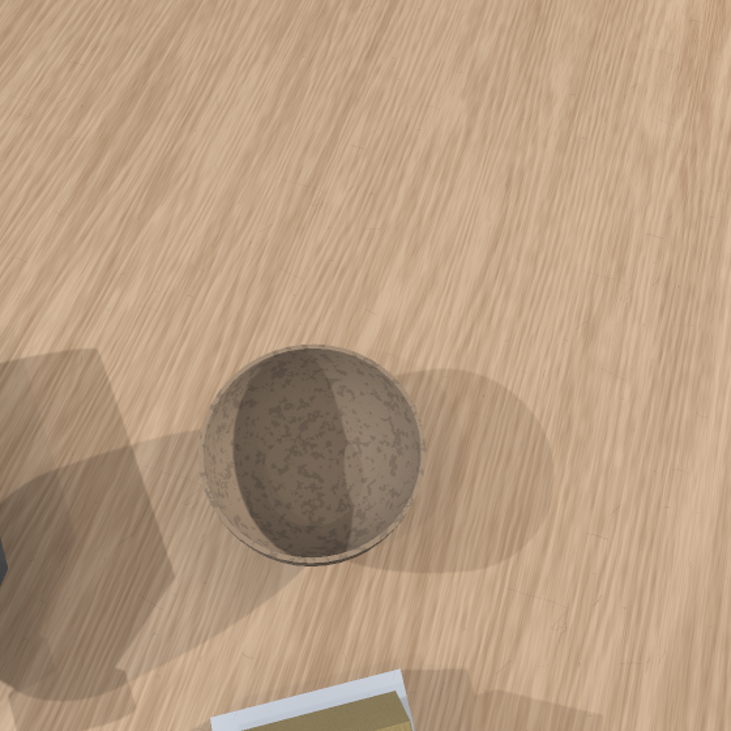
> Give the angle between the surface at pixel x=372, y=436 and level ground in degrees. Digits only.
47
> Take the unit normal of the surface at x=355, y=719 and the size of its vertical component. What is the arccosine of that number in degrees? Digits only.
71
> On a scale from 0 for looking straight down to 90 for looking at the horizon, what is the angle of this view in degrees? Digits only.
24
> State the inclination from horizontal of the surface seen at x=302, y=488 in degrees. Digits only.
0
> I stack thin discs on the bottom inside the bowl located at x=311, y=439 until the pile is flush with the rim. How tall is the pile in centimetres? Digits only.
4
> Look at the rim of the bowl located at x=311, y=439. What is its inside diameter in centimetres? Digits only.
9
